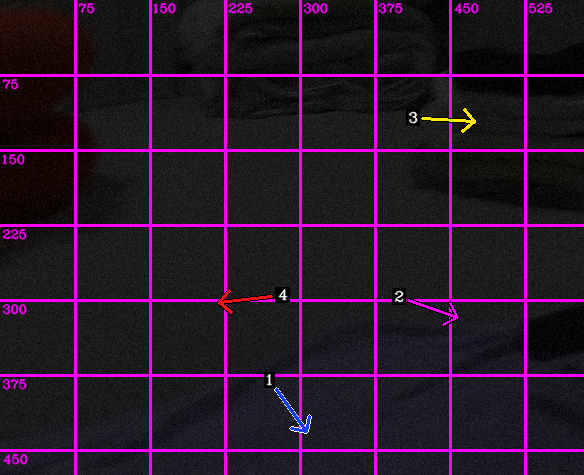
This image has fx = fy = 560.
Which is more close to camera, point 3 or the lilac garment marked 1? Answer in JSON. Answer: {"answer": "lilac garment marked 1"}
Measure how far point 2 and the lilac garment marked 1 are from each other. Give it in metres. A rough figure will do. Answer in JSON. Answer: {"answer_m": 0.15}
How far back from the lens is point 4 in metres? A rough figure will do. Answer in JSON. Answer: {"answer_m": 0.35}
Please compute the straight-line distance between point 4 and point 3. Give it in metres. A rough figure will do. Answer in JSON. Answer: {"answer_m": 0.36}
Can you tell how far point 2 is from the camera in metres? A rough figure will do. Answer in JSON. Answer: {"answer_m": 0.33}
